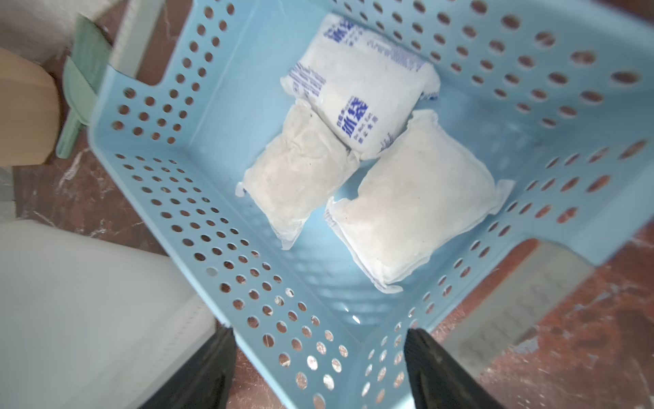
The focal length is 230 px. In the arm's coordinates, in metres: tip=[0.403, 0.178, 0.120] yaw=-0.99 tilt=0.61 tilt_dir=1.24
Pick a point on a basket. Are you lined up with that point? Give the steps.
Basket: pixel (198, 219)
Where the gripper would land if it went straight down: (370, 272)
Offset right in the picture ≈ -0.139 m
Offset up in the picture ≈ 0.040 m
Picture right, in the arm's axes = (cos(yaw), sin(yaw)) = (cos(-0.99), sin(-0.99)) = (0.549, -0.836)
Picture up, in the arm's axes = (-sin(yaw), cos(yaw)) = (0.836, 0.549)
Move = offset right × picture right + offset up × picture up = -0.139 × (0.549, -0.836) + 0.040 × (0.836, 0.549) = (-0.043, 0.138) m
New position = tip + move = (0.403, 0.178) + (-0.043, 0.138) = (0.360, 0.316) m
Distance to move = √((-0.043)² + 0.138²) = 0.145 m
Lined up (within 0.02 m)? 0.145 ≥ 0.02, so no
